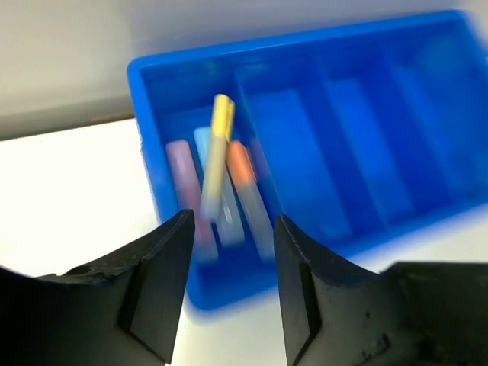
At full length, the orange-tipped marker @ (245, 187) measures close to 11.4 centimetres.
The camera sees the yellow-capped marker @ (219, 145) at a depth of 26.5 centimetres.
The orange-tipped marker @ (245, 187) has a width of 1.8 centimetres.
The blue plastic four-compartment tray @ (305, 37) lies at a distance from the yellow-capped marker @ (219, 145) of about 12.5 centimetres.
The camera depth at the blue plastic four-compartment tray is 27.0 centimetres.
